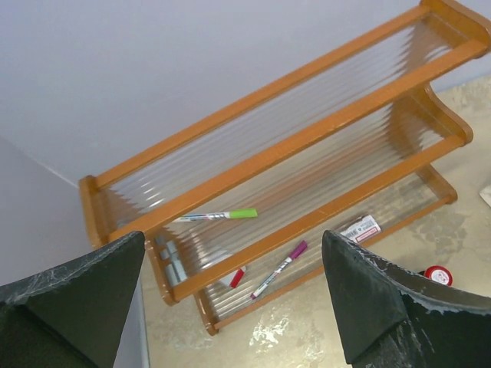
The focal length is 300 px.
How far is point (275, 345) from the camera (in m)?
0.50
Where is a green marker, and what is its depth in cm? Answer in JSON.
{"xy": [222, 215], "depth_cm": 45.5}
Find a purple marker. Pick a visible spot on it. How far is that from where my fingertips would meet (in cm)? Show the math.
Where the fingertips would meet: pixel (232, 236), depth ≈ 14.8 cm
Purple marker: pixel (278, 268), depth ≈ 54.7 cm
Forward = object depth - fingertip depth = 54.7 - 14.8 = 39.9 cm
Right of the fingertips ≈ 6.2 cm
Down from the fingertips ≈ 12.6 cm
Total distance = sqrt(forward^2 + right^2 + down^2) = sqrt(39.9^2 + 6.2^2 + 12.6^2) = 42.3 cm
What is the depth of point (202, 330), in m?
0.54
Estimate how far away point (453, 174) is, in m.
0.56
